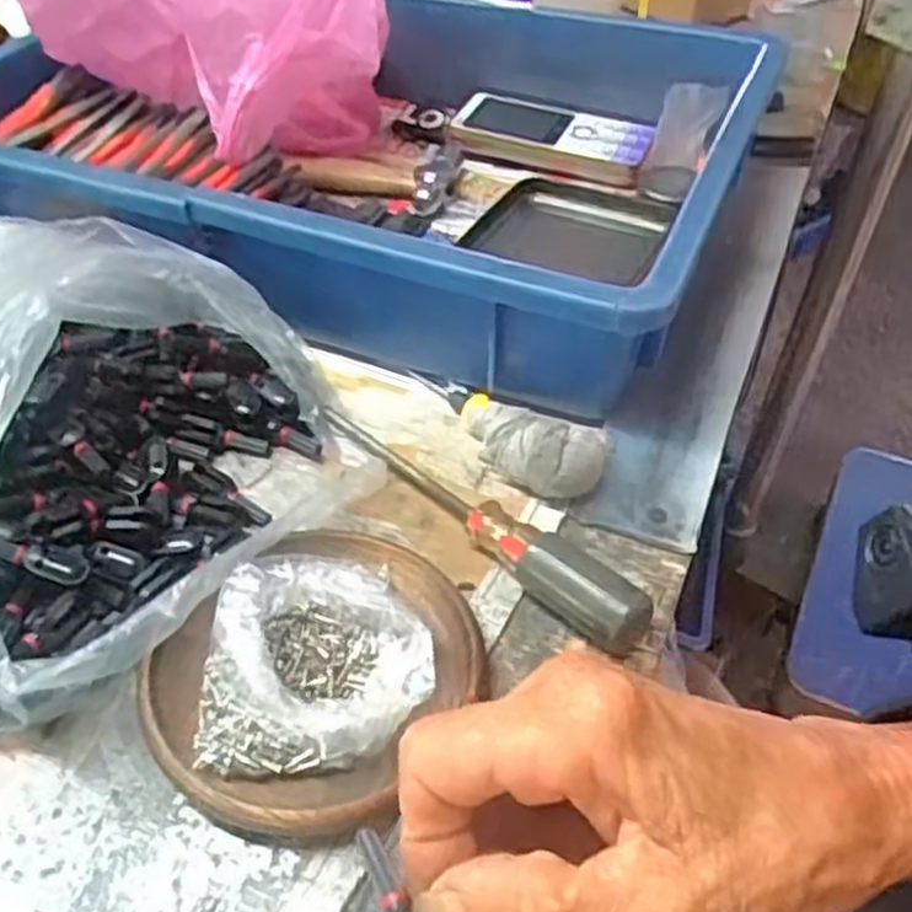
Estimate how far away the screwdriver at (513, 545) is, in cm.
36.3
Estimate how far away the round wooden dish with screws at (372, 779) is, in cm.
30.7
